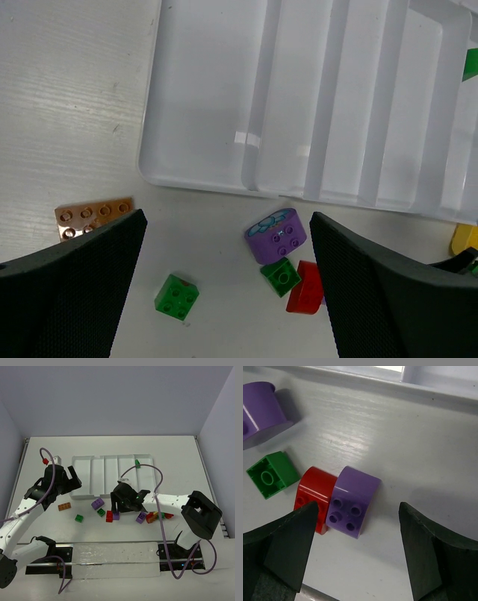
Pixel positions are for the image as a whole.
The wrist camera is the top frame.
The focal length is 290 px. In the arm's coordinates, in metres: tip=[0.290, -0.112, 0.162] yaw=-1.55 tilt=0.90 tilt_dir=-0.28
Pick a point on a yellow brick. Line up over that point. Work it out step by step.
Yellow brick: at (464, 239)
Going straight down, the gripper lands at: (179, 192)
Error right in the image: about 0.412 m
Error up in the image: about -0.077 m
Image right, in the arm's axes = (cos(yaw), sin(yaw)) = (cos(-1.55), sin(-1.55)) = (0.021, -1.000)
Image up, in the arm's axes = (-sin(yaw), cos(yaw)) = (1.000, 0.021)
Move = error right * image right + error up * image up = 0.412 * (0.021, -1.000) + (-0.077) * (1.000, 0.021) = (-0.068, -0.414) m
New position = tip + move = (0.290, -0.112) + (-0.068, -0.414) = (0.222, -0.526) m
Length of the move = sqrt((-0.068)^2 + (-0.414)^2) = 0.420 m
Already lined up (within 0.02 m)? 0.420 >= 0.02, so no
